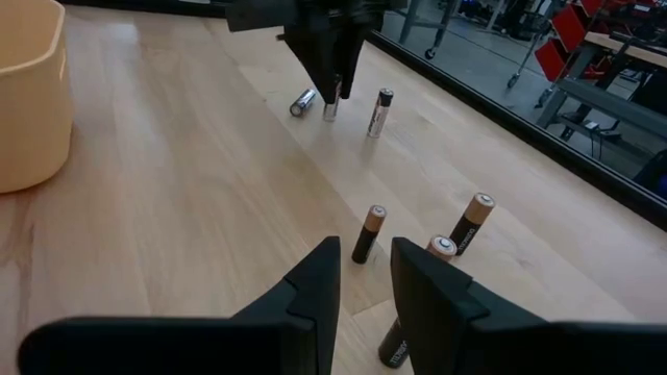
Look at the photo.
[request] Rebuilding this photo as paper cutout layers, should the silvery battery at pixel <386, 97> be placed behind the small copper-topped dark battery at pixel <376, 215>?
[reply] Yes
[request] If you set aside whichever of the small copper-topped dark battery at pixel <376, 215> and the silvery battery at pixel <386, 97> is farther from the camera, is the small copper-topped dark battery at pixel <376, 215> what remains?
[reply] Yes
